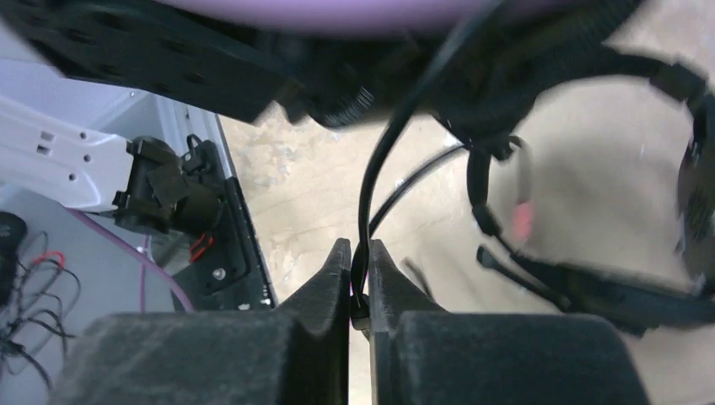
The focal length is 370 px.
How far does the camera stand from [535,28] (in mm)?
95

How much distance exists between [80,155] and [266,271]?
21.0cm

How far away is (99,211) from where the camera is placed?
1.034ft

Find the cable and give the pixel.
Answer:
(372,170)

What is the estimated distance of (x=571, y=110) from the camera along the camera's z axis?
34.2 cm

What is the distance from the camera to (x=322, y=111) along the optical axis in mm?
134

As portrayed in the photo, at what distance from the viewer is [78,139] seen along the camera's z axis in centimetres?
29.0

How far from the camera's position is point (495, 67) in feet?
0.366

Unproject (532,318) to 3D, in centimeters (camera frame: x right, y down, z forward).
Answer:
(1.6, 1.0, 3.4)

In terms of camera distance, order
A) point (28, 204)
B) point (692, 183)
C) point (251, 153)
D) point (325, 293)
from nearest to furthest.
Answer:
1. point (325, 293)
2. point (692, 183)
3. point (251, 153)
4. point (28, 204)

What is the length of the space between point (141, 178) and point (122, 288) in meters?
0.237

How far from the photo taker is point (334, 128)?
0.475 feet

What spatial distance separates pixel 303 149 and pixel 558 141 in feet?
0.907

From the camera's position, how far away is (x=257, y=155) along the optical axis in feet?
1.541

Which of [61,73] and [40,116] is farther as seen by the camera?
[40,116]

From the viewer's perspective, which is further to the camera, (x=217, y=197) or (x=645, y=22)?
(x=217, y=197)

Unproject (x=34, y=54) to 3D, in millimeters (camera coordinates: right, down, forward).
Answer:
(-94, -44, 103)

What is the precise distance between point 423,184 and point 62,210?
0.578 meters
